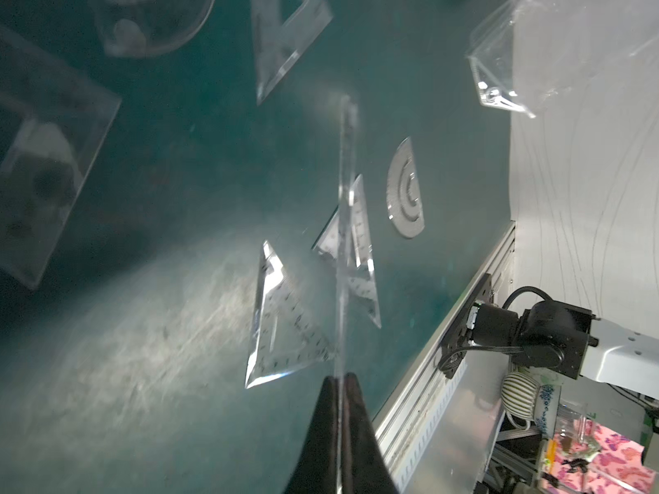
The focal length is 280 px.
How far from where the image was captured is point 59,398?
11.2cm

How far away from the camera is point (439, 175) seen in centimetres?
32.0

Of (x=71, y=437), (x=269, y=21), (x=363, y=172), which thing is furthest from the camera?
(x=363, y=172)

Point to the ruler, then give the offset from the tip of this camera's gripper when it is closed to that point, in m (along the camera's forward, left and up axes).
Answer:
(343, 240), offset (0.120, -0.009, 0.053)

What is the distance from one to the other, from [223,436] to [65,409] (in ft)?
0.26

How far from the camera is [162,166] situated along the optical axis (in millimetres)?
124

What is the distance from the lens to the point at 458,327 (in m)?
0.41

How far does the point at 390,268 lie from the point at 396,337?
3.03 inches

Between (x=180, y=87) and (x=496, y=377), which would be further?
(x=496, y=377)

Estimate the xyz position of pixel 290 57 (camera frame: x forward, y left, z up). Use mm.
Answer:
(162, 23, 105)

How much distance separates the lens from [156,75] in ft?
0.39

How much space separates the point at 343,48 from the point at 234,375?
0.21 meters

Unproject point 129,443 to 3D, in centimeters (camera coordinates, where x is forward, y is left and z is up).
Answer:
(13.1, 9.1, -8.4)

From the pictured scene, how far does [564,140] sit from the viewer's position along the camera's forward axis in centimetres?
50.8

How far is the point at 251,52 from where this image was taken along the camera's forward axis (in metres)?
0.14

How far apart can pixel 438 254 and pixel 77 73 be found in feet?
1.12

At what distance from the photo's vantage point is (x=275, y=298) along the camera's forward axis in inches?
6.98

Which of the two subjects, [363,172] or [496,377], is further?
[496,377]
